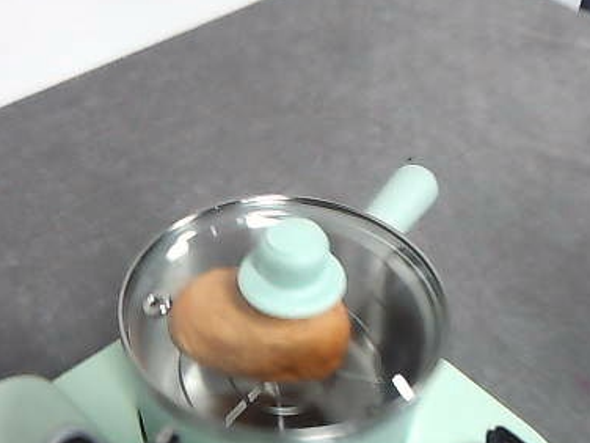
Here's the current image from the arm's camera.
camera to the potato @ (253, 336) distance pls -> 33.4 centimeters
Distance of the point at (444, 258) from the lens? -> 56.8 centimeters
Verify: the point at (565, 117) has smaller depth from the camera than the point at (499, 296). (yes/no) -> no
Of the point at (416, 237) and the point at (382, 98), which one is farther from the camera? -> the point at (382, 98)
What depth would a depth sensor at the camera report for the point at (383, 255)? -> 37.4 centimeters
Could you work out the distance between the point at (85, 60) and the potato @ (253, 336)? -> 46.3 centimeters
